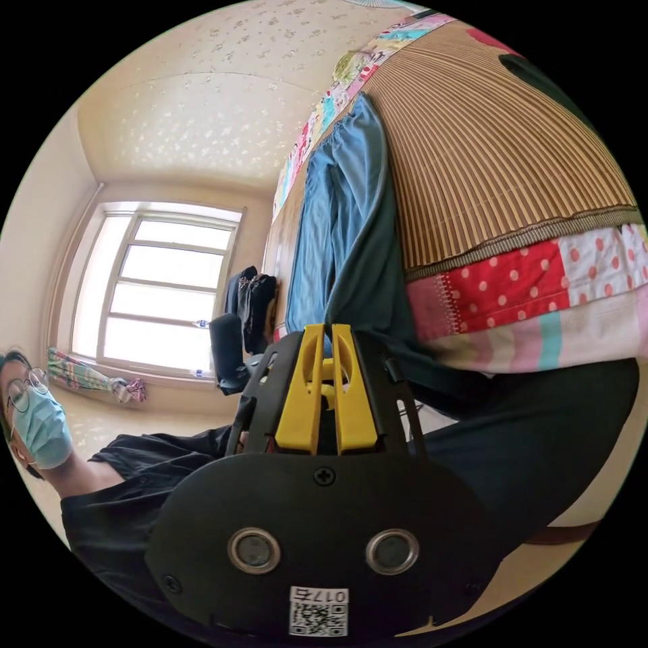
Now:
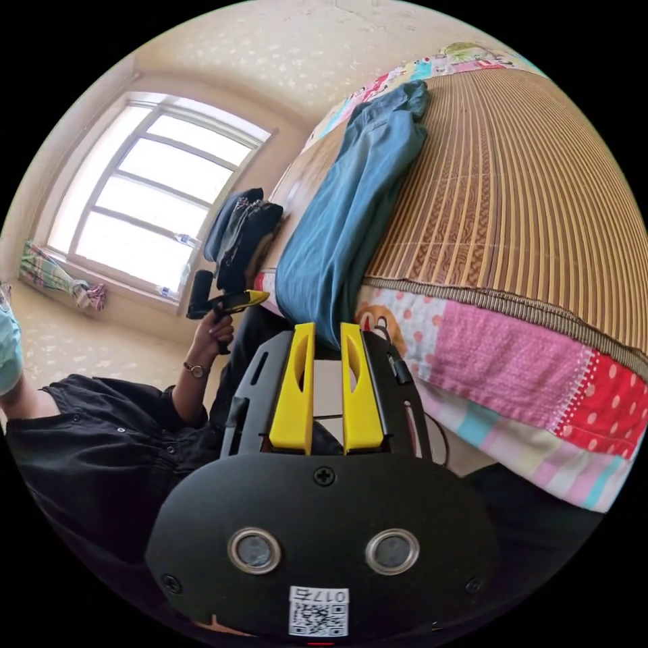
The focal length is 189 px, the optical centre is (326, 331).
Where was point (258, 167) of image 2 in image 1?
[242, 245]
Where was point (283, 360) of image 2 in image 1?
moved
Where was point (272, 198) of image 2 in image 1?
[264, 269]
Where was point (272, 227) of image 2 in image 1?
[272, 294]
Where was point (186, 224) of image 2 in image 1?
[200, 311]
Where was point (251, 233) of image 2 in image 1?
[258, 303]
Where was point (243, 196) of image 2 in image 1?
[241, 276]
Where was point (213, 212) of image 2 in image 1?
[220, 295]
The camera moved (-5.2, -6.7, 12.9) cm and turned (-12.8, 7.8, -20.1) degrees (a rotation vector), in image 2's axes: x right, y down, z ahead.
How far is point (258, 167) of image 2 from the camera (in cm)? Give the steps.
Same point in image 1: (242, 245)
Lens distortion: too large to triangulate
Depth ≈ 130.8 cm
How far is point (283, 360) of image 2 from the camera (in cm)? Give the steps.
Same point in image 1: it moved, so can't triangulate
Depth ≈ 9.0 cm
